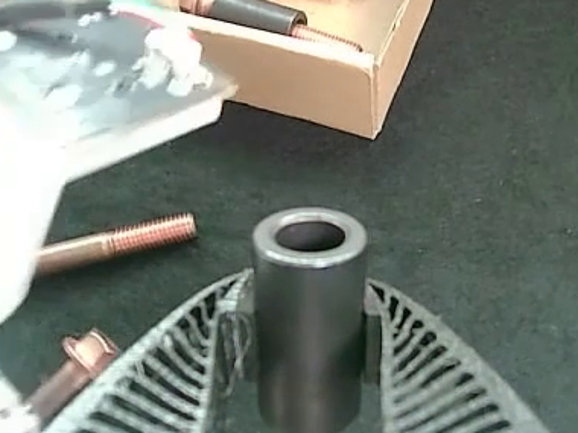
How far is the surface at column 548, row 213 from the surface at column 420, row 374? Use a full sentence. Measured point to point, the surface at column 548, row 213 and the surface at column 420, row 374 are 14.8 cm apart.
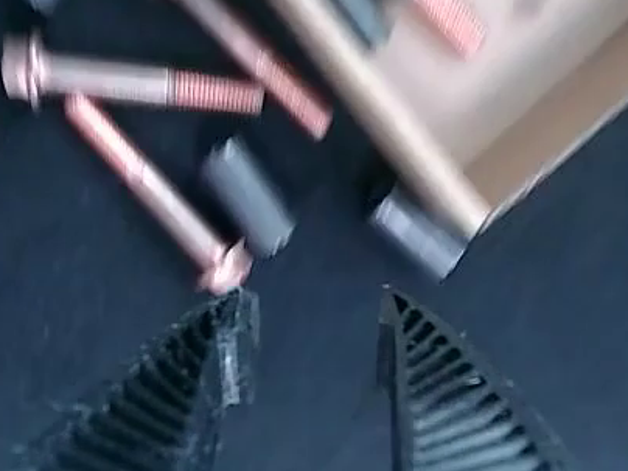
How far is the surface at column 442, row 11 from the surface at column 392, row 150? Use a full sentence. Measured point to point, the surface at column 442, row 11 and the surface at column 392, row 150 are 4.9 cm apart.
